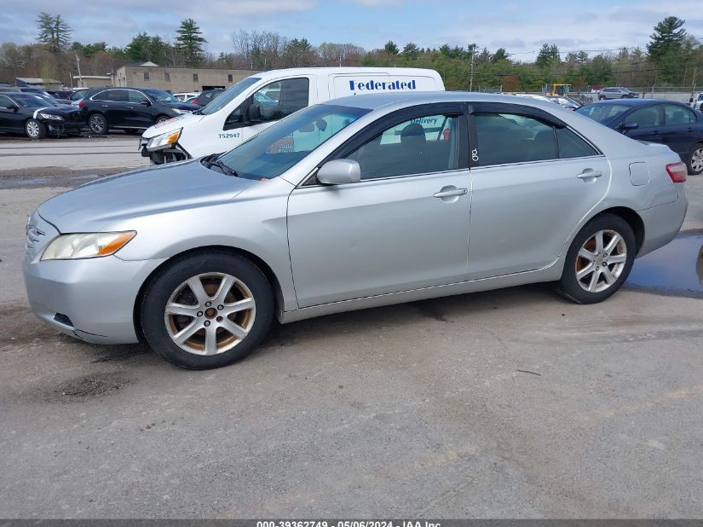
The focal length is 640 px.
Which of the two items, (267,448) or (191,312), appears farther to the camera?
(191,312)

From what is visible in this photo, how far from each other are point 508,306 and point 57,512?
3.68 m

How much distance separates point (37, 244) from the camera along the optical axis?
3957 millimetres

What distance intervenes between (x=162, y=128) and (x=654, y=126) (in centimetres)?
977

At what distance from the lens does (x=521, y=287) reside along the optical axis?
5771 mm

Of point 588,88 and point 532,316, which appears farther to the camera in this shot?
point 588,88

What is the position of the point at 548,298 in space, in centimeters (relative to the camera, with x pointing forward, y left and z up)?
(545, -168, -30)

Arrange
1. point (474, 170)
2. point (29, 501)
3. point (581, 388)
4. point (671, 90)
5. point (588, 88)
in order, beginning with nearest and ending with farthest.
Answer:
point (29, 501) → point (581, 388) → point (474, 170) → point (671, 90) → point (588, 88)

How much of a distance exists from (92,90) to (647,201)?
85.1 feet

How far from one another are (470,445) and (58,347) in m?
2.87

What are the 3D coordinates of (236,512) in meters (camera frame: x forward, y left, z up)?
(2.71, 0.49, -1.06)

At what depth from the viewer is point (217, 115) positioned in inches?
374

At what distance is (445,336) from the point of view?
4622 millimetres

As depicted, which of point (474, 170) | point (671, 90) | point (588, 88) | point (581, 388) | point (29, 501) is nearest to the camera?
point (29, 501)

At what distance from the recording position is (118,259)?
3.69 m

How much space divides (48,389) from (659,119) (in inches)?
513

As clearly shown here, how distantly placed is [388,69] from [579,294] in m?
6.22

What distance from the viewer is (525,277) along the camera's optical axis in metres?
4.90

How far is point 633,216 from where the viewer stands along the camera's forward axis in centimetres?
523

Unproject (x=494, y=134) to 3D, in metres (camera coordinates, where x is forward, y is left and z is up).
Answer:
(4.77, -1.07, 0.96)

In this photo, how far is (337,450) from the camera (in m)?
3.17

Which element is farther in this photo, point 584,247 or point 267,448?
point 584,247

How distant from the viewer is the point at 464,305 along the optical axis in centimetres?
527
